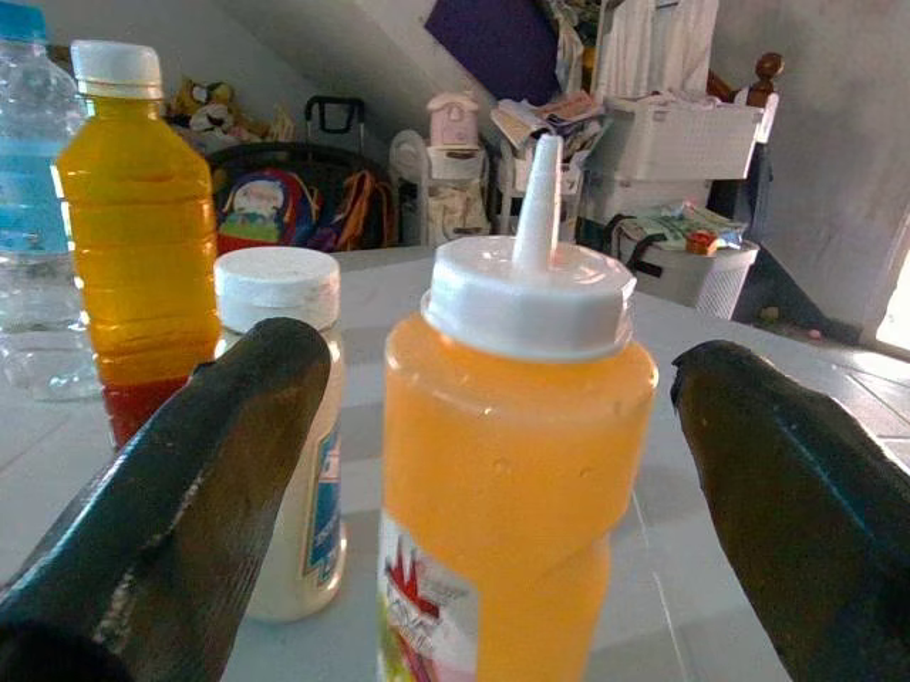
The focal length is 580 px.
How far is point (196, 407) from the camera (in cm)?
6.9
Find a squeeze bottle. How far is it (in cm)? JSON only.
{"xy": [515, 471], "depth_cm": 11.0}
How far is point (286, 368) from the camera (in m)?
0.089
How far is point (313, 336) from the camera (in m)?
0.107
